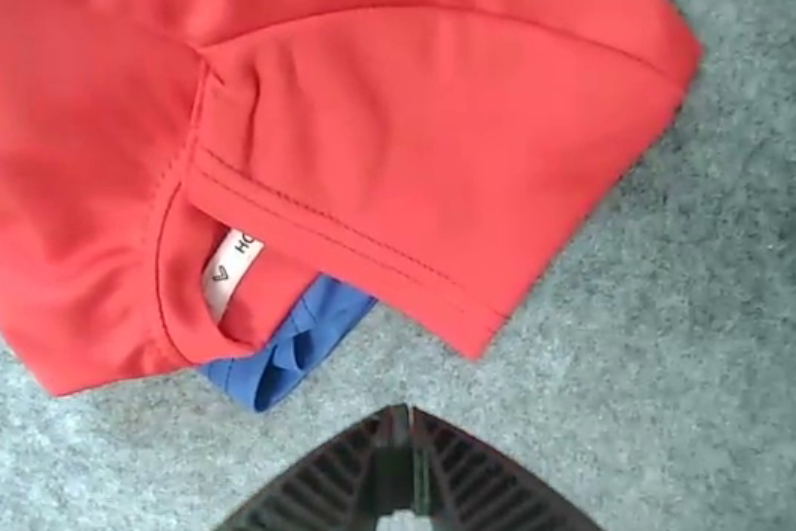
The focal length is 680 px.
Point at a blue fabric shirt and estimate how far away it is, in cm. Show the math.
Position in the image: (260, 380)
Edge pixels: (228, 392), (360, 292)
Apparent size = √((360 - 228)² + (392 - 292)²) = 166 px
Physical size ≈ 5.3 cm
Depth = focal length · physical size / apparent size = 680 · 5.3 / 166 = 21.7 cm
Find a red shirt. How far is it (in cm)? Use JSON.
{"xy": [410, 116], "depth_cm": 18.3}
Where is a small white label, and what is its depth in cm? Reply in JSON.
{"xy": [238, 249], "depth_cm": 19.6}
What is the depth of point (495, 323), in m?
0.214
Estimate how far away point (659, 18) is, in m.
0.185
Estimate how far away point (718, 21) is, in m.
0.200
